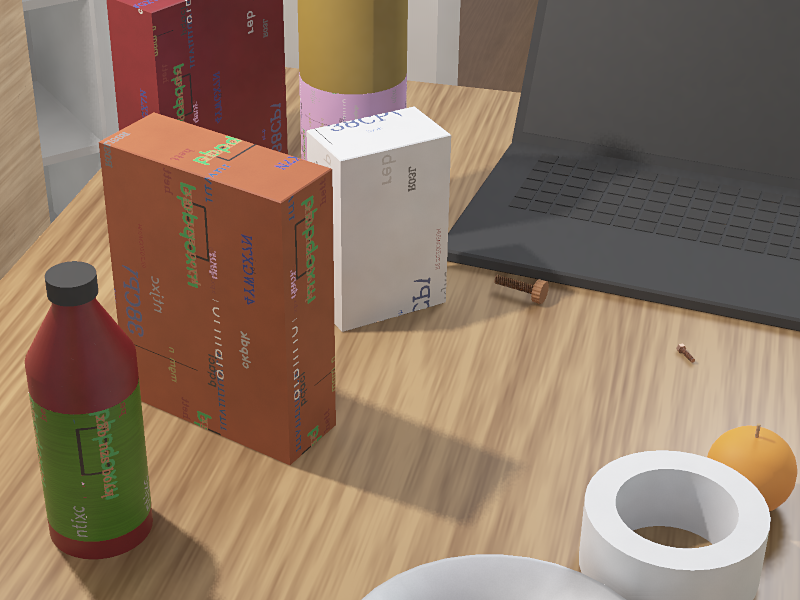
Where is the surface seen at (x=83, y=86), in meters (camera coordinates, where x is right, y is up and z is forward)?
(-0.475, 0.321, 2.246)

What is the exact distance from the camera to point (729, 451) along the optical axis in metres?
0.977

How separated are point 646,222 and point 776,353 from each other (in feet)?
0.651

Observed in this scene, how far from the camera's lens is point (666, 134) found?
139.9 cm

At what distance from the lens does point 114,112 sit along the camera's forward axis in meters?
2.164

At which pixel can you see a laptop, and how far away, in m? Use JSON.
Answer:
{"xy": [653, 158], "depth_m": 1.404}

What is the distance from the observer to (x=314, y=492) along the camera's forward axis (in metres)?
1.012

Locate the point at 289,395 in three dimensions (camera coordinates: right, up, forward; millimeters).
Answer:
(-74, -64, 1006)

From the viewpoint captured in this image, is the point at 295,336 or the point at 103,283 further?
the point at 103,283

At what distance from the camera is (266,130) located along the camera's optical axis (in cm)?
138.3

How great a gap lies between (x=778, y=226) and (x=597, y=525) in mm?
487

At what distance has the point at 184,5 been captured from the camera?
4.092ft

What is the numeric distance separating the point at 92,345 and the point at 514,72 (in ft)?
7.618

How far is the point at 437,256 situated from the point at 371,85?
145 mm

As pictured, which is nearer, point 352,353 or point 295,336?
point 295,336

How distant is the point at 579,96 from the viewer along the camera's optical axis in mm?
1423

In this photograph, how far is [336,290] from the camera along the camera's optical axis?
3.827ft

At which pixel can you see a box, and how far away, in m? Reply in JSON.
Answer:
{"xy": [225, 281], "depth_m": 0.986}
